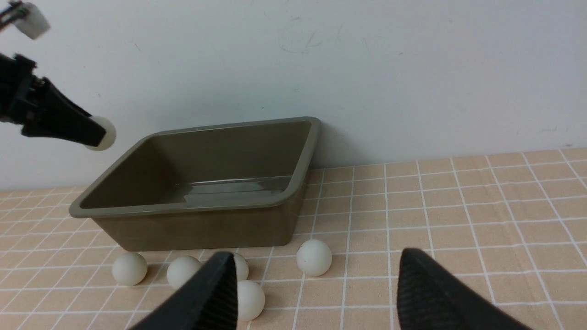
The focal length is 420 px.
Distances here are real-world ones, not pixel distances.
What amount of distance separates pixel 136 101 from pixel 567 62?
627 millimetres

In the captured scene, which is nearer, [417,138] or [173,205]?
[173,205]

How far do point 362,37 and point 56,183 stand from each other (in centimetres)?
64.9

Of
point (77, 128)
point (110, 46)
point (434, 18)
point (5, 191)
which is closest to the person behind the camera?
point (77, 128)

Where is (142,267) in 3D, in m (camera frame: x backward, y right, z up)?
(-0.514, -0.197, -0.117)

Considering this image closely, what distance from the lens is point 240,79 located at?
0.63 m

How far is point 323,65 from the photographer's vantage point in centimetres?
59.0

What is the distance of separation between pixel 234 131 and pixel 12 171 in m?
0.49

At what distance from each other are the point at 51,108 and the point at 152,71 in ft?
0.80

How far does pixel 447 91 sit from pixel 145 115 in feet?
1.56

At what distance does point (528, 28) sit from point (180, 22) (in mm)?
461

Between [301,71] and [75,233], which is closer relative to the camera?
[301,71]

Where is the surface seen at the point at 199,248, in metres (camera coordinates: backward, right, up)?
(-0.549, -0.135, -0.101)

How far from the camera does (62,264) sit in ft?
1.91

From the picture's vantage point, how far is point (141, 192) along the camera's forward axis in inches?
25.30

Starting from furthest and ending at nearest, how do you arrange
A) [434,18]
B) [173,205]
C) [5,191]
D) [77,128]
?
[5,191], [434,18], [173,205], [77,128]

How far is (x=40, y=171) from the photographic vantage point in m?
0.80

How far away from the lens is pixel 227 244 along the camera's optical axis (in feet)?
1.75

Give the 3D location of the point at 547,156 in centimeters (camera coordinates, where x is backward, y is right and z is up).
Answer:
(-58.3, 34.1, 2.1)

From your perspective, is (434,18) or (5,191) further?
(5,191)

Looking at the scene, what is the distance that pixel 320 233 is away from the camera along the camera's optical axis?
1.747 feet

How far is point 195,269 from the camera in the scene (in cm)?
47.6

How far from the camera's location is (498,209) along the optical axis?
506 millimetres
